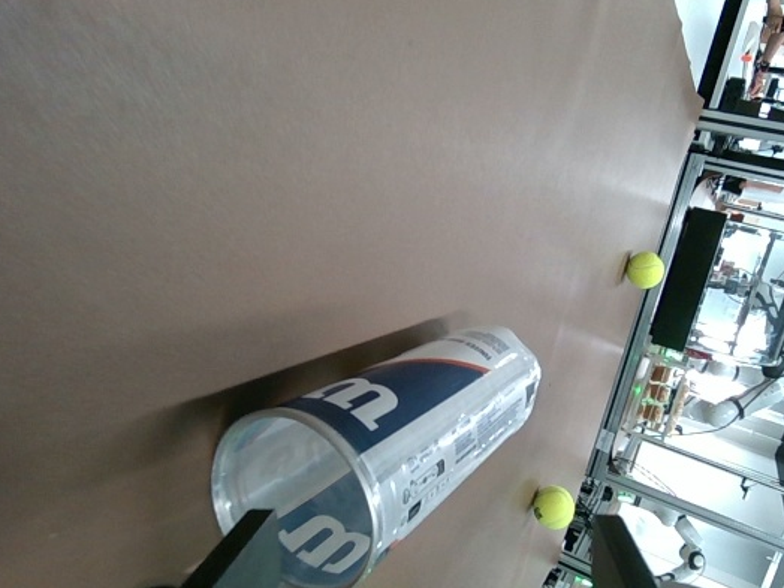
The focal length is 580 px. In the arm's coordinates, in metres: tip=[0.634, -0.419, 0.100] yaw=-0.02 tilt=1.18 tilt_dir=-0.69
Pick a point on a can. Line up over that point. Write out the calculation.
Can: at (356, 458)
Going straight down, the gripper lands at: (173, 424)
Offset right in the picture ≈ 0.024 m
Offset up in the picture ≈ -0.013 m
Picture right, in the arm's axes = (cos(yaw), sin(yaw)) = (cos(-0.02), sin(-0.02)) = (1.000, -0.020)
Picture up, in the arm's axes = (-sin(yaw), cos(yaw)) = (0.020, 1.000)
Move = offset right · picture right + offset up · picture up = 0.024 · (1.000, -0.020) + (-0.013) · (0.020, 1.000) = (0.024, -0.013) m
New position = tip + move = (0.634, -0.419) + (0.024, -0.013) = (0.658, -0.432) m
Length of the move = √(0.024² + (-0.013)²) = 0.027 m
Lined up to begin with (within 0.02 m)? 0.027 ≥ 0.02, so no
